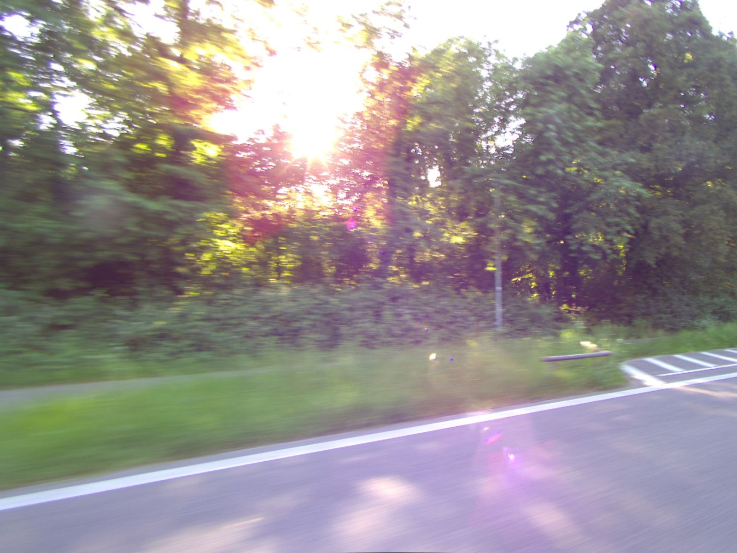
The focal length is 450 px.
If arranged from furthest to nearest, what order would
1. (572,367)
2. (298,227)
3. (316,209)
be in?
(316,209)
(298,227)
(572,367)

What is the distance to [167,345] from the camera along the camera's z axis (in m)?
10.8

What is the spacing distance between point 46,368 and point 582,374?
10.2m

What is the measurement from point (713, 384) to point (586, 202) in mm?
12298

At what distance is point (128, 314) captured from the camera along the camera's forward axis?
36.5 feet

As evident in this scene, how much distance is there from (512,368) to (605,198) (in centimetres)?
1122

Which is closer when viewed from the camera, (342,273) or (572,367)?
(572,367)

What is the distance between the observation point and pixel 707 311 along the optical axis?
848 inches

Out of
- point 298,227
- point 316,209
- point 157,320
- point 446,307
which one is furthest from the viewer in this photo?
point 316,209

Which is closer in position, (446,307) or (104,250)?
(104,250)

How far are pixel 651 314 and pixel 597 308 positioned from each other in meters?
2.28

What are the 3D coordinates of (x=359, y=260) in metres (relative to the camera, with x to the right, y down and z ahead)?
(-0.35, -0.59, 17.61)

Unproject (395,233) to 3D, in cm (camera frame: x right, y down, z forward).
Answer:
(94, -137, 1525)

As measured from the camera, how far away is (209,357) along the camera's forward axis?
433 inches

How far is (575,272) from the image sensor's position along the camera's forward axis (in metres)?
23.3

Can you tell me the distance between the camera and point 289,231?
15542 millimetres

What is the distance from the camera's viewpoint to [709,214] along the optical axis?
16.2 meters

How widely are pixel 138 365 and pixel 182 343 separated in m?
1.08

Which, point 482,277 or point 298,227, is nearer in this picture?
point 298,227

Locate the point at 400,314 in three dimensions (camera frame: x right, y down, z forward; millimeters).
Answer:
(994, 1112, 13950)

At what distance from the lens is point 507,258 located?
1821cm

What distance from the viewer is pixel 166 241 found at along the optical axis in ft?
48.4

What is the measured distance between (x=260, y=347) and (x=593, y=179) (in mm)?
14755
